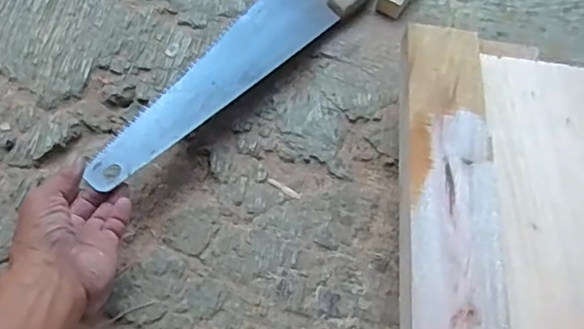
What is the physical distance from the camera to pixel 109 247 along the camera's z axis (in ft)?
1.544

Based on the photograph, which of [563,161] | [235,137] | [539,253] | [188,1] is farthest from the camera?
[188,1]

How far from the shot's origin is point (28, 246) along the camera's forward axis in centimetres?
39.4

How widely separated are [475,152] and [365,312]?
17.2cm

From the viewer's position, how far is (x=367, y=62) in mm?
684

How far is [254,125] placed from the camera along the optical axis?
0.628 m

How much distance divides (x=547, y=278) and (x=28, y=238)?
0.411 meters

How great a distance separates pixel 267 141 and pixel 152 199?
0.450 ft

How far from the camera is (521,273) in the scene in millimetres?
494

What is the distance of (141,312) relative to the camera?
51.0 cm

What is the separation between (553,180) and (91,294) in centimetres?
41.1

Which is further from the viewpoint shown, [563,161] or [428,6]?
[428,6]

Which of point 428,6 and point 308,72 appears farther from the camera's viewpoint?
point 428,6

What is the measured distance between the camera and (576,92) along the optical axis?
23.91 inches

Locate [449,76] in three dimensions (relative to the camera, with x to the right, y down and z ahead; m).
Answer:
(0.146, -0.083, 0.561)

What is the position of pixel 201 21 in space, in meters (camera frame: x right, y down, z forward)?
(-0.111, -0.173, 0.688)

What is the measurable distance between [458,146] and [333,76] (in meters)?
0.198

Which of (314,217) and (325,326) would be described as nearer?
(325,326)

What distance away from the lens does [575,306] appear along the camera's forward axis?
482 millimetres

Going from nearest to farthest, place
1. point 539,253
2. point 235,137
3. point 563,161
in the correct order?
point 539,253 → point 563,161 → point 235,137

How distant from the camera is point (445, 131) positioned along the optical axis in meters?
0.524

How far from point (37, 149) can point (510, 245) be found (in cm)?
46.5

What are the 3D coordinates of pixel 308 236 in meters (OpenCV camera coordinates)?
(0.015, 0.070, 0.567)
